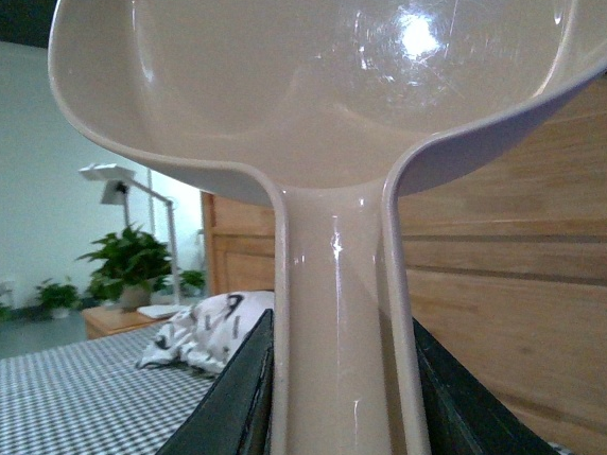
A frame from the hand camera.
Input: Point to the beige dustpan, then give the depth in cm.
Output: [321, 91], 18.5 centimetres
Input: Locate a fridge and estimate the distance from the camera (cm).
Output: Not in the image.
